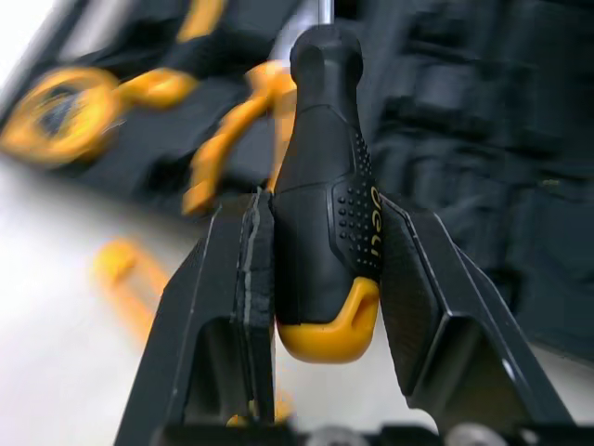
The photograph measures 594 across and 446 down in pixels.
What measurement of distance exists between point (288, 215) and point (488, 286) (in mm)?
40

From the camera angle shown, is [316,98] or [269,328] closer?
[269,328]

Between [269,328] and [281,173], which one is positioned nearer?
[269,328]

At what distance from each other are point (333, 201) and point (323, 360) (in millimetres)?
32

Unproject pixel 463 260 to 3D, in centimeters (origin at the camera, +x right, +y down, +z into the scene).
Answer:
(3.0, 0.7, 6.5)

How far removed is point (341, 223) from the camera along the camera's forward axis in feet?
0.24

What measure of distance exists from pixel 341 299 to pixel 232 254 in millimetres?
22

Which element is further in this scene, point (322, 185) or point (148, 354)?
point (322, 185)

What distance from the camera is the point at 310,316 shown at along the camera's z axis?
0.07m

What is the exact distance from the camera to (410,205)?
79 millimetres

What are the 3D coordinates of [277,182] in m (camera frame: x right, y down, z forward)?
(-0.005, -0.010, 0.088)

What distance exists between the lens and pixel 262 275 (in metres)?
0.06

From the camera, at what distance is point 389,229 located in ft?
0.25

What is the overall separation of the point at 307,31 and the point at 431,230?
0.07m

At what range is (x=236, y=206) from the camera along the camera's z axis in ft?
0.26

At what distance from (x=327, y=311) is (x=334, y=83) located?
58mm

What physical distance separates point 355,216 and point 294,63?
0.181 ft

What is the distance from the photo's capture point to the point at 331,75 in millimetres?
94

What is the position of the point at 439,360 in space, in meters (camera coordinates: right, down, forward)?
(0.024, 0.023, 0.060)

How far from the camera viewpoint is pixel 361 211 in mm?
76

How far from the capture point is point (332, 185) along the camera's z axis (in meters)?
0.08
